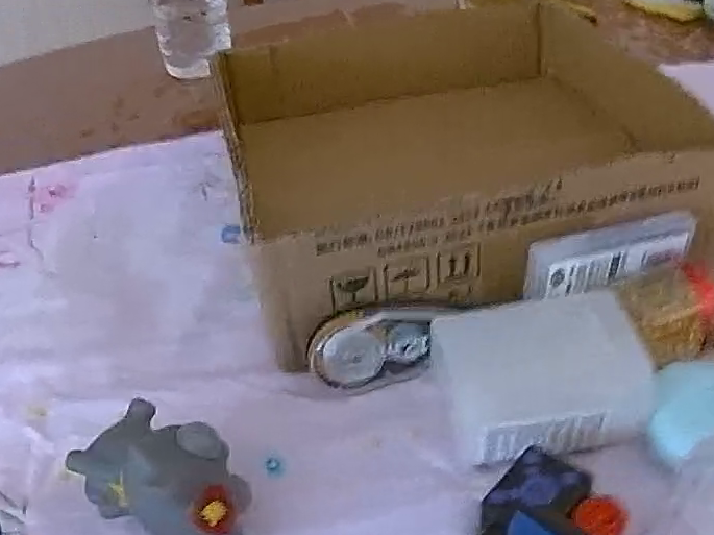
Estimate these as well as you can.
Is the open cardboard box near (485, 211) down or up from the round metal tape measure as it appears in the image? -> Up.
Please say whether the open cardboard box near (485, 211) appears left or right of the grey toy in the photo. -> Right.
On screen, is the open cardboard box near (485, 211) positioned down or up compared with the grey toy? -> Up.
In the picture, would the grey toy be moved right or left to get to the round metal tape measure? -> Right.
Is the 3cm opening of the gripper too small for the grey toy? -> Yes.
